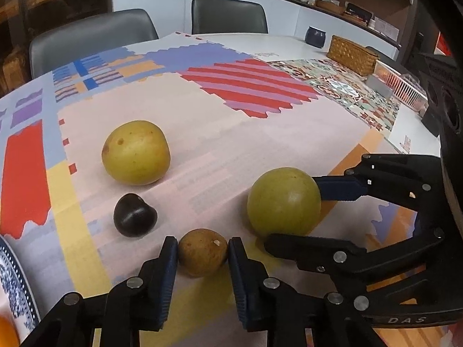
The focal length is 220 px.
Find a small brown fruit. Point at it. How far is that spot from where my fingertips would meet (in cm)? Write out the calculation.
Where the fingertips would meet: pixel (202, 244), depth ≈ 13.1 cm
Small brown fruit: pixel (202, 250), depth ≈ 10.6 cm
Forward = object depth − fingertip depth = 10.6 − 13.1 = -2.5 cm
Right of the fingertips ≈ 0.0 cm
Down from the fingertips ≈ -0.4 cm
Total distance = √(forward² + right² + down²) = √((-2.5)² + 0.0² + (-0.4)²) = 2.5 cm
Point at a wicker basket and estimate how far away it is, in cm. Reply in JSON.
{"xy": [344, 51], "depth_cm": 49.9}
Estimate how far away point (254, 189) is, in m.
0.126
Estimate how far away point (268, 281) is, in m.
0.079
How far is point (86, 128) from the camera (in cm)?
20.7
